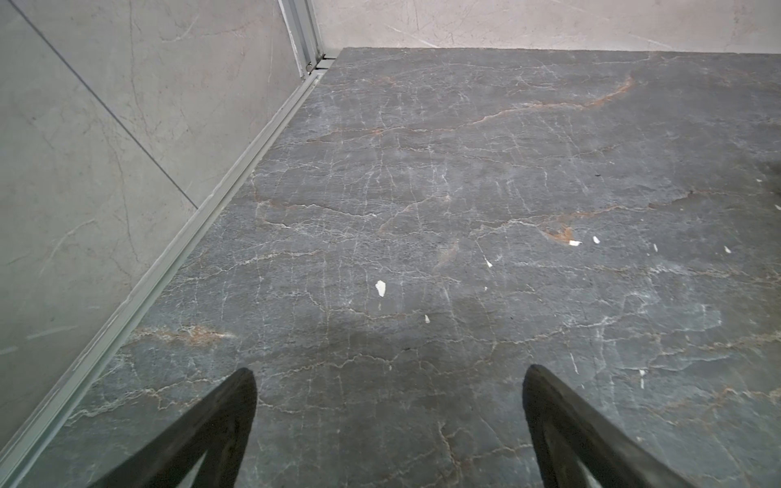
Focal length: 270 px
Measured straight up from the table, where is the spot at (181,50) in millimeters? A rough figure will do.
Roughly 66 mm.

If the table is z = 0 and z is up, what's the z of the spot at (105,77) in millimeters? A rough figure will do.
Roughly 77 mm.

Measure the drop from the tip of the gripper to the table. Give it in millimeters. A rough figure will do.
Roughly 51 mm.

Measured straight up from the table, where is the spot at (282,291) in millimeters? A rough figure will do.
Roughly 0 mm.

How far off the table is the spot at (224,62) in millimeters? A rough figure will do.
Roughly 40 mm.

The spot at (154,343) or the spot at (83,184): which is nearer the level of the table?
The spot at (154,343).

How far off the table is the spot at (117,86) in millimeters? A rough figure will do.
Roughly 70 mm.

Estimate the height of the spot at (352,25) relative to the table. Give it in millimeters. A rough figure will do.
Roughly 17 mm.

